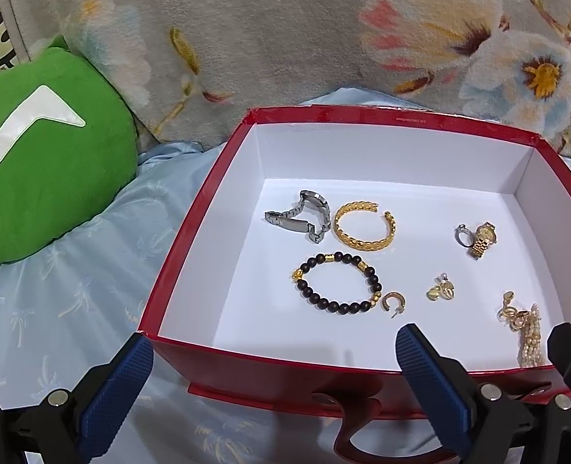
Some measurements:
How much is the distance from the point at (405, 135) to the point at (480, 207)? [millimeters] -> Just about 118 mm.
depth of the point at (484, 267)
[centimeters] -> Maybe 23.5 cm.
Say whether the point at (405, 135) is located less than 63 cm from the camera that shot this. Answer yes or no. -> Yes
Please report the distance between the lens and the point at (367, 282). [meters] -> Roughly 0.237 m from the viewpoint.
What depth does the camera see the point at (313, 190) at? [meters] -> 0.324 m, roughly.
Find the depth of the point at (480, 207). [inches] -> Roughly 11.3 in from the viewpoint.
